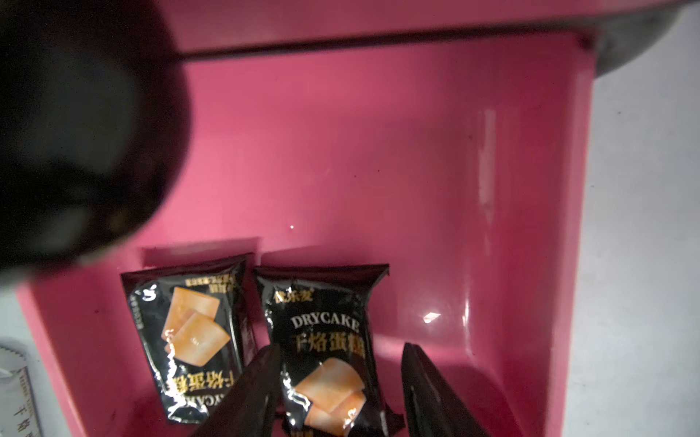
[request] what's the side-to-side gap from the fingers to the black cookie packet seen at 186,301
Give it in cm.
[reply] Roughly 6.6 cm left.
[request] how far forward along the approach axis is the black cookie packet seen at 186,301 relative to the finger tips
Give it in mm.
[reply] About 13 mm.
